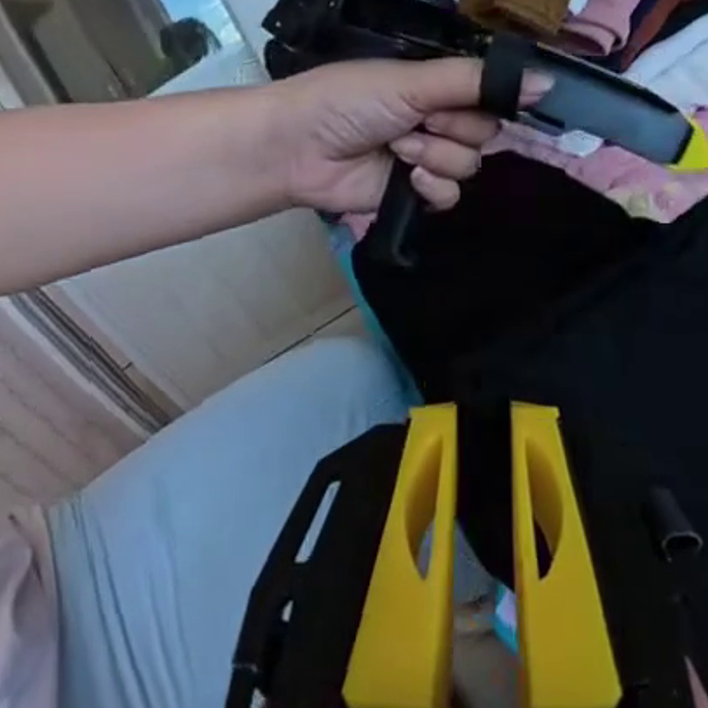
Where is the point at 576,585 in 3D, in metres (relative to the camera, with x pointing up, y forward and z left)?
(-0.036, 0.064, -0.033)

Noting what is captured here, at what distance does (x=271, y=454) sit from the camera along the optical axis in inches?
12.86

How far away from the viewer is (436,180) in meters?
0.227

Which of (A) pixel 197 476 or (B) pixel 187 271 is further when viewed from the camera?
(B) pixel 187 271

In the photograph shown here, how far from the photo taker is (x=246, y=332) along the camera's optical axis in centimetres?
141.5

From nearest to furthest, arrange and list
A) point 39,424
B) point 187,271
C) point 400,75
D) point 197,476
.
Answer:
1. point 400,75
2. point 197,476
3. point 39,424
4. point 187,271

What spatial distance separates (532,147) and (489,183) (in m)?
0.164

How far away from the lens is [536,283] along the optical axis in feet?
1.045

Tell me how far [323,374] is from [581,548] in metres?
0.334

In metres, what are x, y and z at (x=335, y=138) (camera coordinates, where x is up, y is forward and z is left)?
(0.099, 0.220, 0.012)

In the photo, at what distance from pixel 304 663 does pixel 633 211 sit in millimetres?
412

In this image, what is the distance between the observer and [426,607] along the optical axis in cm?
6.7

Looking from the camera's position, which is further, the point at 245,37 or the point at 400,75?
the point at 245,37

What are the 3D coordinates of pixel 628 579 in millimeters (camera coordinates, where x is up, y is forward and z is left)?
(-35, 62, -42)

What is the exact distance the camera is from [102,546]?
0.262 m

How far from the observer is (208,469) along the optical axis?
11.94 inches

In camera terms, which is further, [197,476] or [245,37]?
[245,37]

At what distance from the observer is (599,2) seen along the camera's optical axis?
1.205 feet

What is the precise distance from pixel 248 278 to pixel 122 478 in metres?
1.072

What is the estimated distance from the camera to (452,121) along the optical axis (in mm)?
205

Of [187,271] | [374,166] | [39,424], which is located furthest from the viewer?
[187,271]

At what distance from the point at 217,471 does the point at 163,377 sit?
1.245 meters

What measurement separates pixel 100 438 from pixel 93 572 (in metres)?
1.023
